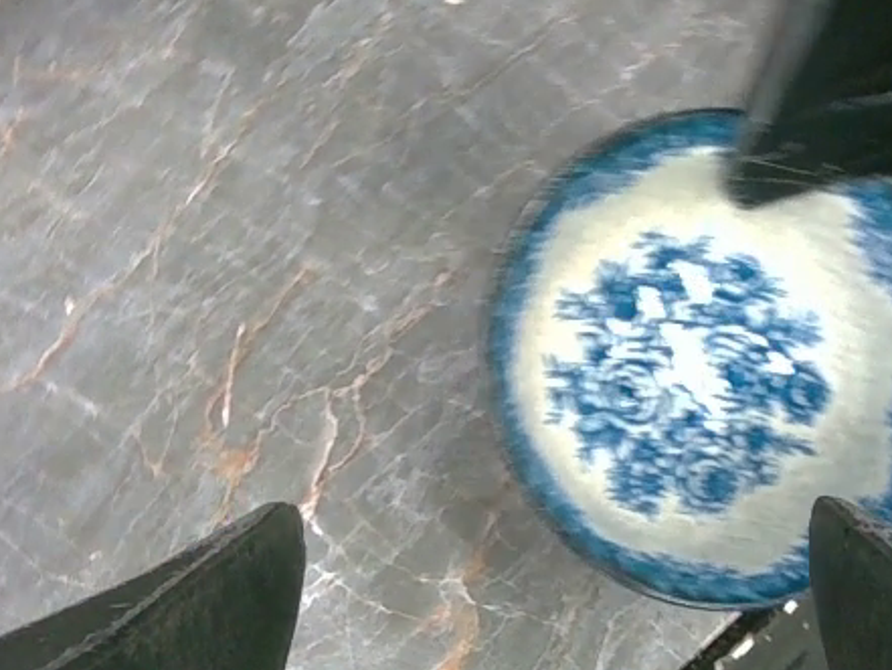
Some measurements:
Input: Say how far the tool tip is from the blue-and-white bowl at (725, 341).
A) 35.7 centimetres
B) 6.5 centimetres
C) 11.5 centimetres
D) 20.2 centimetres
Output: C
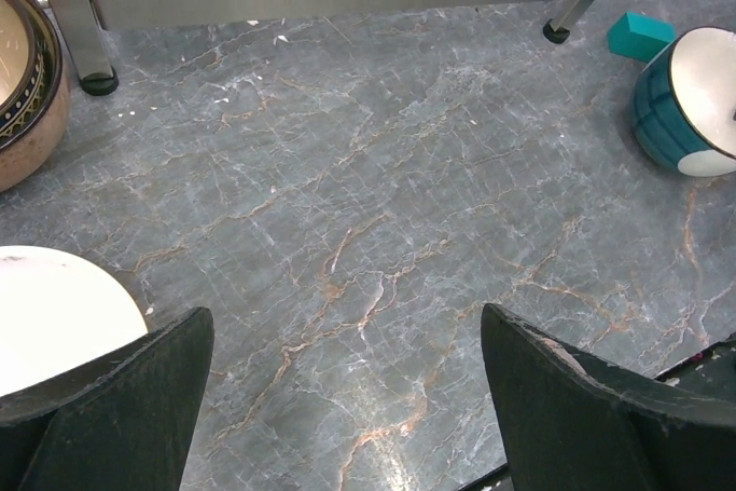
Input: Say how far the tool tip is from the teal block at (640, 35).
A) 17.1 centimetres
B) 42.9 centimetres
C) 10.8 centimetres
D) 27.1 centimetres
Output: B
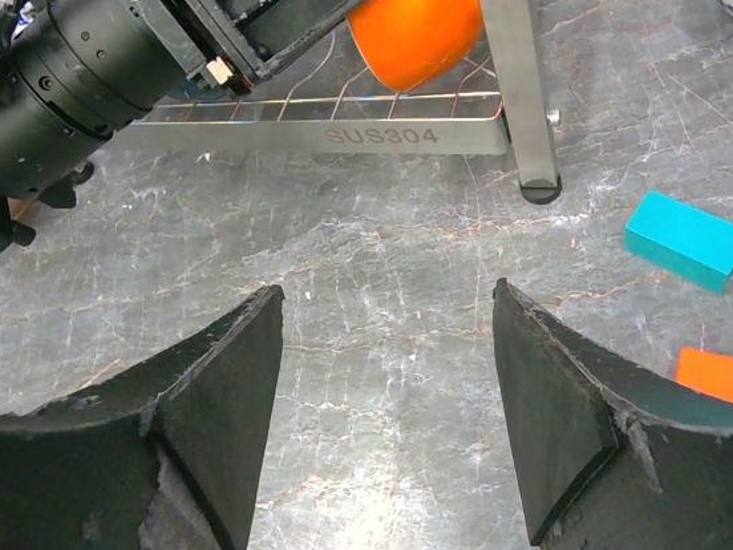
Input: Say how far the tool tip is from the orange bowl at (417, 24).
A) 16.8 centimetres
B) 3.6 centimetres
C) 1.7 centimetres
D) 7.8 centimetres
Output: A
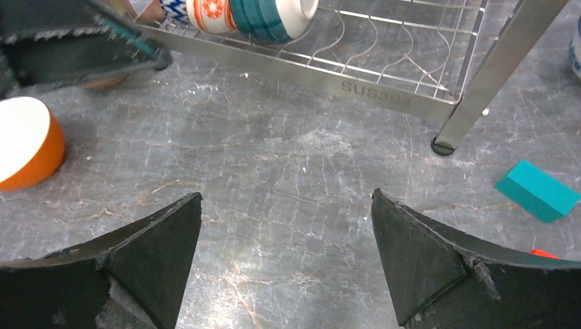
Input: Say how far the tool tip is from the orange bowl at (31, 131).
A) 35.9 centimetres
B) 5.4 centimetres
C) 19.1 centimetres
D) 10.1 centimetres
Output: A
